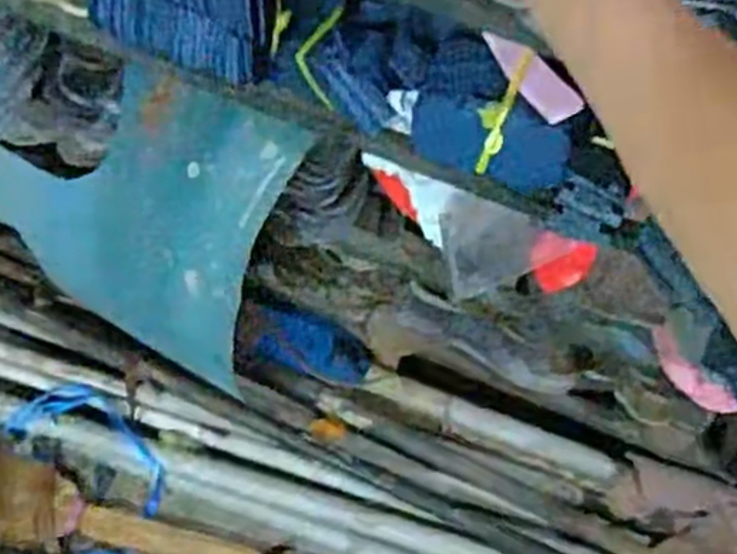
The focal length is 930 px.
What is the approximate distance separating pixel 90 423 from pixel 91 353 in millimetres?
105

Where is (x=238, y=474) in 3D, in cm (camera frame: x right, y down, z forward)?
(-19.7, 30.1, 140.5)

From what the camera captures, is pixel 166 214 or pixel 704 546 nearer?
pixel 166 214

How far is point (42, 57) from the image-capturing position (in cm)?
111.2

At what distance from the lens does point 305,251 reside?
1.299 meters

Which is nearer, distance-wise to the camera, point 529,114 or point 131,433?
point 529,114

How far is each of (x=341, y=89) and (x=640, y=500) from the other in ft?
2.539

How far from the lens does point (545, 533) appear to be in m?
1.375

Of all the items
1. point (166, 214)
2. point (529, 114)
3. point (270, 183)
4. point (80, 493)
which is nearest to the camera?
point (529, 114)

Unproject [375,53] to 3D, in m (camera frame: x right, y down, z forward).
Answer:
(0.007, -0.205, 0.854)

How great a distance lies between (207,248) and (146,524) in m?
0.566

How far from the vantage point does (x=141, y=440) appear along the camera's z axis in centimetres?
140.4

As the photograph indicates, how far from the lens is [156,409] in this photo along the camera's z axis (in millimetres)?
1394

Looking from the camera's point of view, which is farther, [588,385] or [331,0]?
[588,385]

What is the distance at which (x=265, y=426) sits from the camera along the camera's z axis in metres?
1.391

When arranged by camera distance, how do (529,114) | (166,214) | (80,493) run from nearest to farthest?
(529,114), (166,214), (80,493)

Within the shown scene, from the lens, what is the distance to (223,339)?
1134 millimetres

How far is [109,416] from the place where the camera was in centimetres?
138.9

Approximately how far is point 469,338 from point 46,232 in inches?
24.66

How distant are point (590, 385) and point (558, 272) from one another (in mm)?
232

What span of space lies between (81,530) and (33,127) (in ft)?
2.042

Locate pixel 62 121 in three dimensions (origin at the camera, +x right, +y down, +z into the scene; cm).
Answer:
(-37.9, -19.2, 115.0)

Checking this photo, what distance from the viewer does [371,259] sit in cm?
130.0
